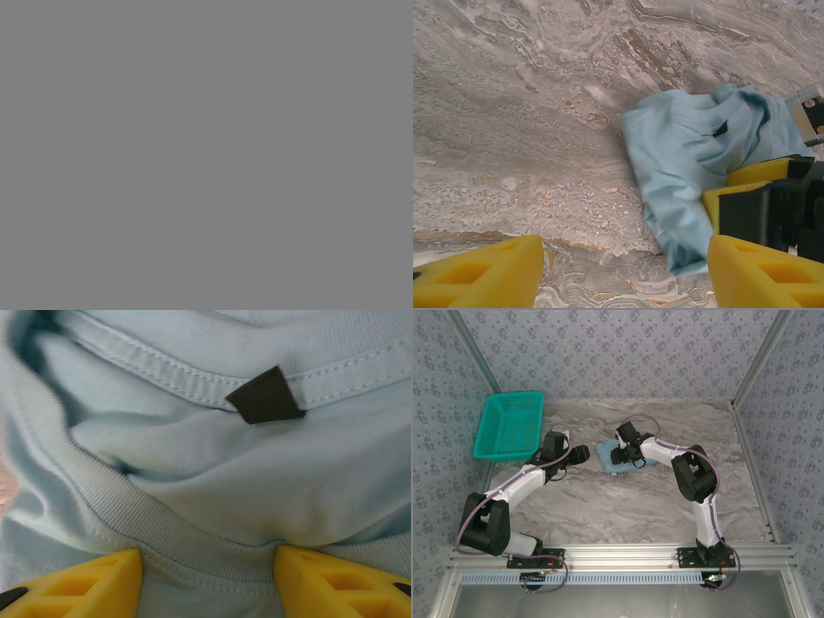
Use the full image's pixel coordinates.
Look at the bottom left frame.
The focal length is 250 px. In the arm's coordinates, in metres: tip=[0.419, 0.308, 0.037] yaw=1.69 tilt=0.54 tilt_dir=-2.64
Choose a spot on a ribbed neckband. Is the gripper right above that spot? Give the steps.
Ribbed neckband: at (193, 535)
Where the gripper would land: (209, 558)
Offset right in the image ~ -0.006 m
Offset up in the image ~ 0.010 m
Image right, in the arm's axes = (cos(yaw), sin(yaw)) = (cos(1.69), sin(1.69)) = (-0.119, 0.993)
Image up, in the arm's axes = (-sin(yaw), cos(yaw)) = (-0.993, -0.119)
Move = offset right * image right + offset up * image up = -0.006 * (-0.119, 0.993) + 0.010 * (-0.993, -0.119) = (-0.009, -0.007) m
Goal = tip + move = (0.419, 0.308) + (-0.009, -0.007) = (0.410, 0.301) m
Distance to move = sqrt((-0.009)**2 + (-0.007)**2) = 0.011 m
Lined up (within 0.02 m)? 0.011 < 0.02, so yes
